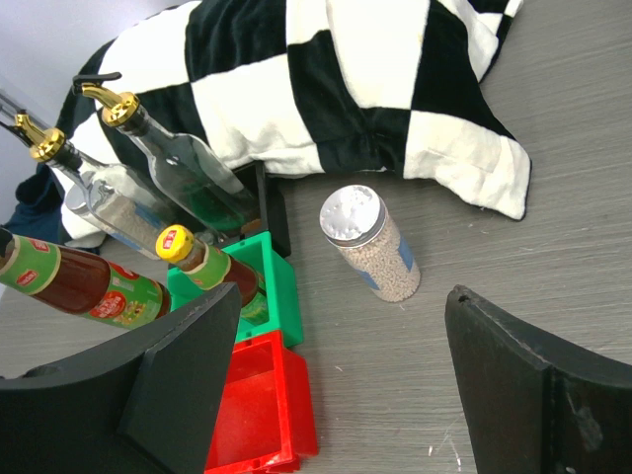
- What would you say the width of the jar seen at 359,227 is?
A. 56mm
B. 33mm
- A.
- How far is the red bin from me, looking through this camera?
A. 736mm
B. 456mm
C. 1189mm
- B.
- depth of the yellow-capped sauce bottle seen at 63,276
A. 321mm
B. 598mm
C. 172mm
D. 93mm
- A.
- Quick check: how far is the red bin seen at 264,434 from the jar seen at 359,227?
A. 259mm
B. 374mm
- A.
